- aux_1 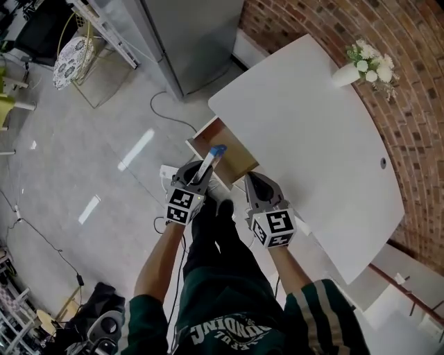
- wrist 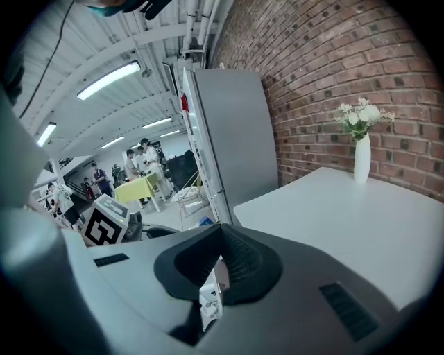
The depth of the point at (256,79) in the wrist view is 614 mm.
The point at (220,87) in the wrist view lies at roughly 562 mm from the camera.
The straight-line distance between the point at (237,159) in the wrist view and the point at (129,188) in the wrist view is 2269 mm.
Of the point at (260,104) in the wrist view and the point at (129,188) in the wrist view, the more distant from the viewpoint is the point at (129,188) in the wrist view.
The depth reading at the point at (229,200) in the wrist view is 751 mm.
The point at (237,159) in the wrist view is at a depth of 702 mm.
